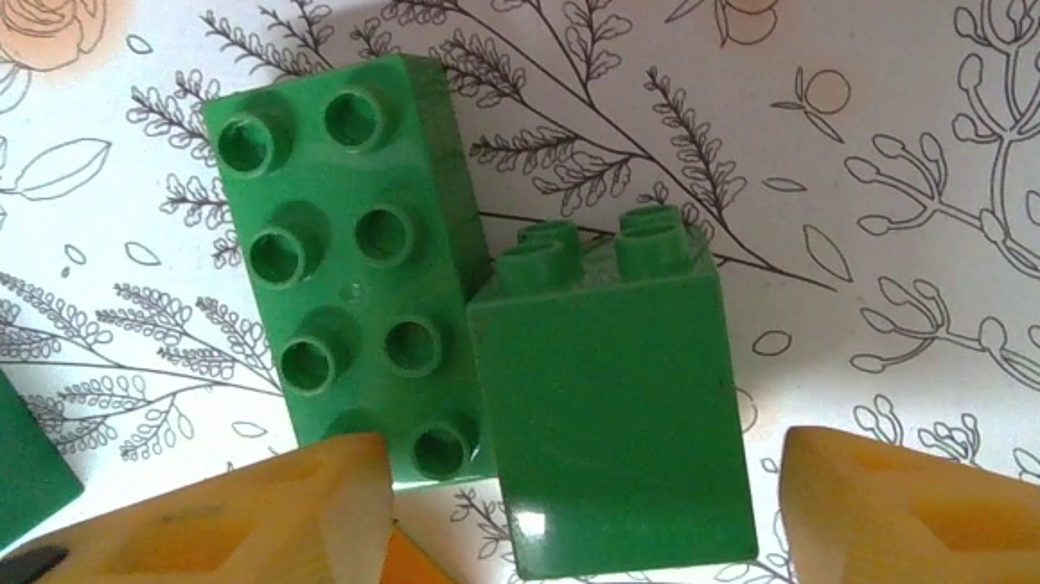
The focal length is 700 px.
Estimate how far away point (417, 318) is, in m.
0.096
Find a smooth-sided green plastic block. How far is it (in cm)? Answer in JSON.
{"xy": [40, 484], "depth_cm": 12.7}
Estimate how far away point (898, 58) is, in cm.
10.7
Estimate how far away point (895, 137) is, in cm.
10.9
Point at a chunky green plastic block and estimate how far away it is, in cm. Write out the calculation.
Pixel: (599, 336)
Edges: (490, 413), (732, 378)
Apparent span = sqrt((732 - 490)^2 + (413 - 378)^2) = 245 px
True span: about 3.0 cm
Depth = focal length * true span / apparent span = 700 * 3.0 / 245 = 8.6 cm
